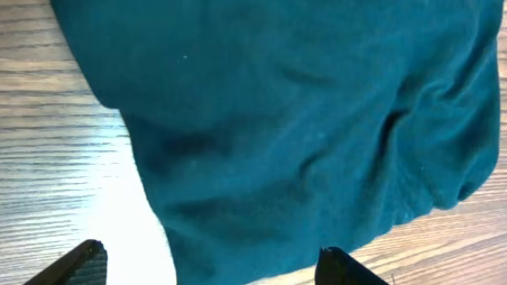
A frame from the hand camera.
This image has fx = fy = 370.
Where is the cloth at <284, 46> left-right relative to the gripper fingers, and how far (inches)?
1.2in right.
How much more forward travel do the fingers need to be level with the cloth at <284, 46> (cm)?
Roughly 8.6cm.
